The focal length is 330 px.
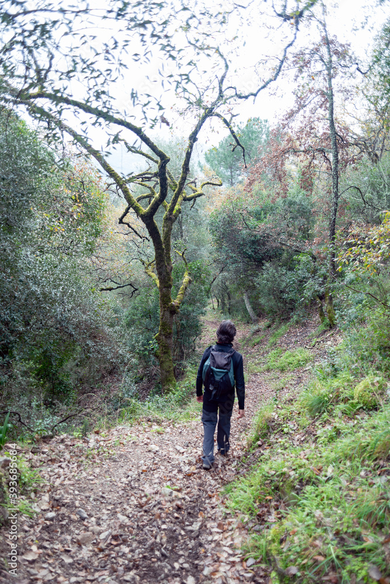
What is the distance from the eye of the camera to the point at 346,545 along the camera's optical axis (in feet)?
7.72

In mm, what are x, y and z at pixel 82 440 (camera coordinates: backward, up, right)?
(-5156, -2335, -1766)

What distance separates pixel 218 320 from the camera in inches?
978

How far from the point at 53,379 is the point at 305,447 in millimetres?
8174

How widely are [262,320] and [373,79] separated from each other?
39.4ft

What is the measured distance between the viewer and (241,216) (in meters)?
16.7

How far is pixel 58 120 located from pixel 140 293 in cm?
1071

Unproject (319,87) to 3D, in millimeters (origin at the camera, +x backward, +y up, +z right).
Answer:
(-9555, 5941, 3629)

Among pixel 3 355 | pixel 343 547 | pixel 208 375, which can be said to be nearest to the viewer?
pixel 343 547

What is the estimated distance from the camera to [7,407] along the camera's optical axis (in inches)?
253

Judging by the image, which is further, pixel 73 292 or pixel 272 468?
pixel 73 292

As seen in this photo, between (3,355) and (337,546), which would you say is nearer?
(337,546)

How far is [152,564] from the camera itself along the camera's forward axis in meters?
2.92

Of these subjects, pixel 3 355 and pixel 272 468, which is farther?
pixel 3 355

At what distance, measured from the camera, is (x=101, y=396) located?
9.91 metres

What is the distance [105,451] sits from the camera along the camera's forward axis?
4902mm

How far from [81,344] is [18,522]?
642 cm

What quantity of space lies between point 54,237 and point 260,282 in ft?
33.8

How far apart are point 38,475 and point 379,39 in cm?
1118

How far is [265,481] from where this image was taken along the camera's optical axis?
140 inches

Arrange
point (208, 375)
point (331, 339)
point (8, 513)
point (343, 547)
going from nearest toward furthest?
point (343, 547)
point (8, 513)
point (208, 375)
point (331, 339)

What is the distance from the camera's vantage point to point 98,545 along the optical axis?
3066mm

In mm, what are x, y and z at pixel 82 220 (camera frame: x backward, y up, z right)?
(-9906, 2159, -3393)
